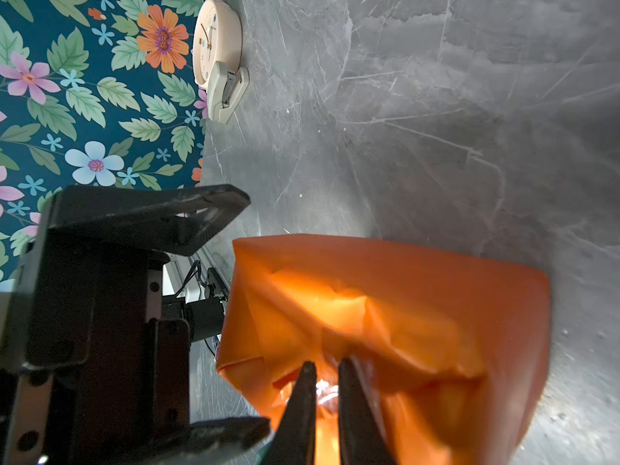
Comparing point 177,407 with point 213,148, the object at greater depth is point 213,148.
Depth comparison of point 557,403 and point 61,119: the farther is point 61,119.
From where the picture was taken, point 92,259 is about thirteen centimetres away.
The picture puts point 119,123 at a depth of fifty-seven centimetres.
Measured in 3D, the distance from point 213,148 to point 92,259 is forty-four centimetres.
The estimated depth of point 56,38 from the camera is forty-seven centimetres.
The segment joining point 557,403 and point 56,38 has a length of seventy-eight centimetres.
